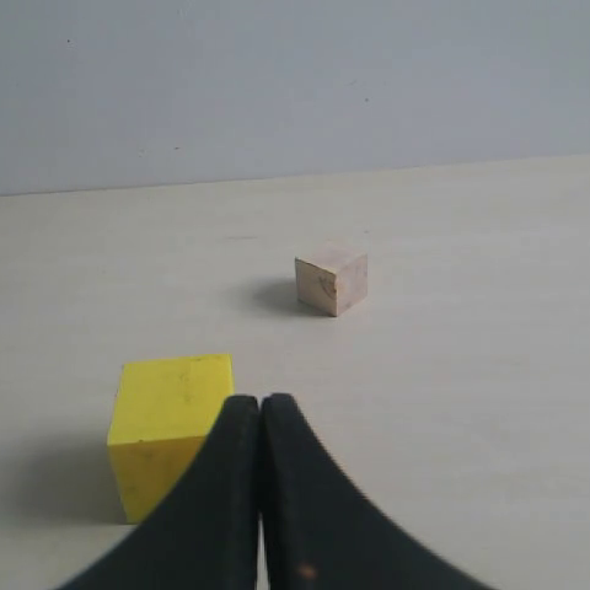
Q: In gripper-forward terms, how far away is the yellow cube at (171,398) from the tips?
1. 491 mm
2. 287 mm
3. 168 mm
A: 3.
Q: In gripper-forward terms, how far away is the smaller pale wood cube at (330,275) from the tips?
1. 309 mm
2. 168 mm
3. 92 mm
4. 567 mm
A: 1.
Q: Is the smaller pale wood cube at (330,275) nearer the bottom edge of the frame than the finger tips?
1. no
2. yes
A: 1.
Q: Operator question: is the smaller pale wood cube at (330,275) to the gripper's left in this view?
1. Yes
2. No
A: 2.
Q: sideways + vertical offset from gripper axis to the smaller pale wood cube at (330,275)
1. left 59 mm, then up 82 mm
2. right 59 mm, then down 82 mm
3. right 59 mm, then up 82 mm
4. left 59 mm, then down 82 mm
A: 2.
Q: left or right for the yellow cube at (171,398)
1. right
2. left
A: 2.
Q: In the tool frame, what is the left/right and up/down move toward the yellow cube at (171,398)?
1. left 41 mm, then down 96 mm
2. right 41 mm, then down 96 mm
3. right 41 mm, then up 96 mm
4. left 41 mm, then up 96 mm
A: 1.
